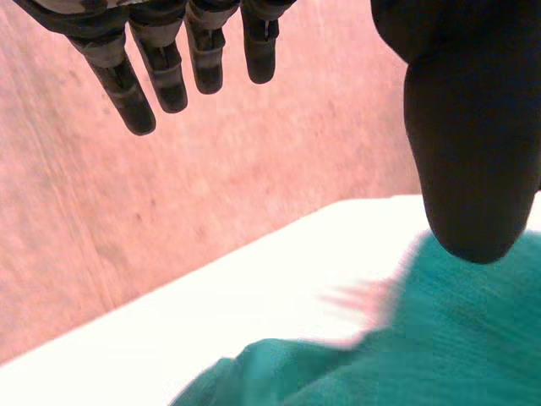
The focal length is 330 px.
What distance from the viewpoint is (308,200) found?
0.906 m

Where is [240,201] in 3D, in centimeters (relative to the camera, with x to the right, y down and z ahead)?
(-7.2, -1.0, 77.8)

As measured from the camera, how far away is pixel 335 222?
76.1cm

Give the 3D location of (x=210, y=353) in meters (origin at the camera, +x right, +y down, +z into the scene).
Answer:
(-0.071, 0.170, 0.382)

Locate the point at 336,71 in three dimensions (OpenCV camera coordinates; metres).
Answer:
(0.193, -0.396, 0.973)

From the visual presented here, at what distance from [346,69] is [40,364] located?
3.268 ft

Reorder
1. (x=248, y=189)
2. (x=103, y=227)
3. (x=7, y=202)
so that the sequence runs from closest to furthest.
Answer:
(x=7, y=202) < (x=103, y=227) < (x=248, y=189)

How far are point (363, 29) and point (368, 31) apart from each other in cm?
2.6

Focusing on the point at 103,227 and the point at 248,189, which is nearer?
the point at 103,227

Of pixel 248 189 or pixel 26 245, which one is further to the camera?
pixel 248 189

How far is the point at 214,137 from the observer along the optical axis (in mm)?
739

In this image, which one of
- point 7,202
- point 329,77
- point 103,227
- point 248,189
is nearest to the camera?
point 7,202

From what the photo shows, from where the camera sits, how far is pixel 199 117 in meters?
0.719

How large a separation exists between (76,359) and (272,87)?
69.1 cm

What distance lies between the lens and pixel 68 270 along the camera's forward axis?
22.55 inches

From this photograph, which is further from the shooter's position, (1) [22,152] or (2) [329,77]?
(2) [329,77]

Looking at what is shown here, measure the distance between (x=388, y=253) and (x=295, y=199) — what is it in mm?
392

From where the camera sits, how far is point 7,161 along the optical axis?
1.719ft

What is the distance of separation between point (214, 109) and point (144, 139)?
0.172m

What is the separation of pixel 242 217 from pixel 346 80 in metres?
0.544

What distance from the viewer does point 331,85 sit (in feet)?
3.153

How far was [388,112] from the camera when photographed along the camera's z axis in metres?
1.122

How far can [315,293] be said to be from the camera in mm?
454
